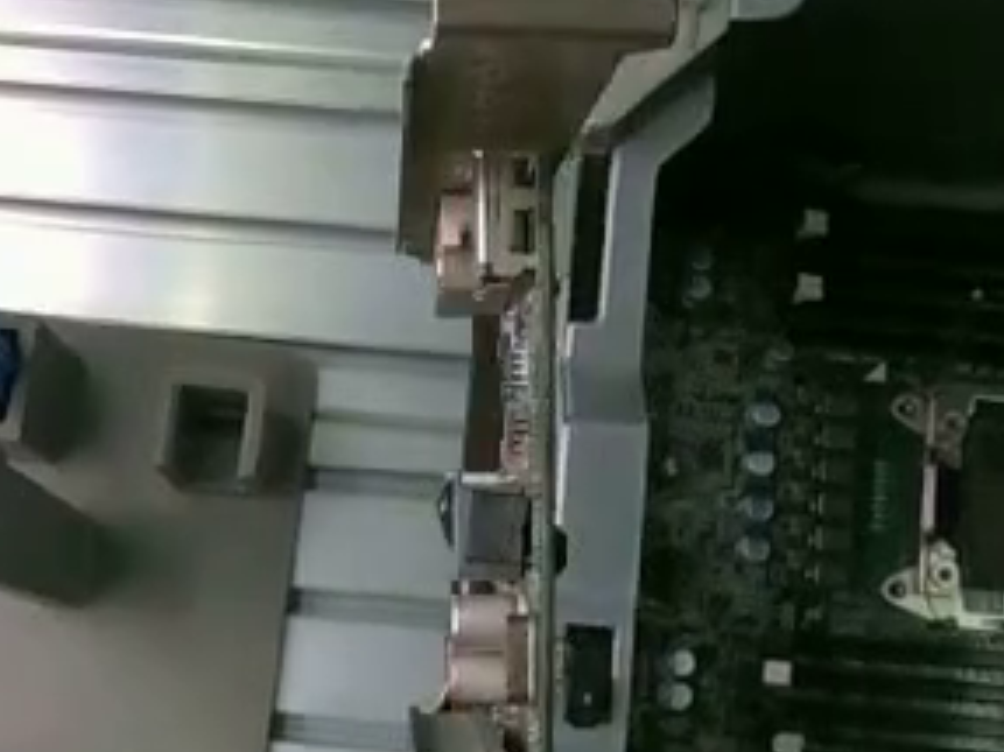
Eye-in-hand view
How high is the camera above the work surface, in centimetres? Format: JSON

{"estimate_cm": 43.5}

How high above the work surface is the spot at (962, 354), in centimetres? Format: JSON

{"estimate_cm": 1.9}

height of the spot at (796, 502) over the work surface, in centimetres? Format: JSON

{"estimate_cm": 1.9}

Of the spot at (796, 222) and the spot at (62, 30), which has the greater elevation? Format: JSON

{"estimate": "spot at (796, 222)"}

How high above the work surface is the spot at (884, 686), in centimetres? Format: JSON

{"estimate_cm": 1.9}

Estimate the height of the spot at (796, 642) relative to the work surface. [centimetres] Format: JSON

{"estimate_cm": 2.0}

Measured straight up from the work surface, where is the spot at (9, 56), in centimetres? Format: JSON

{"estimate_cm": 0.0}

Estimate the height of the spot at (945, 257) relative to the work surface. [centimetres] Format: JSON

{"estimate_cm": 2.0}

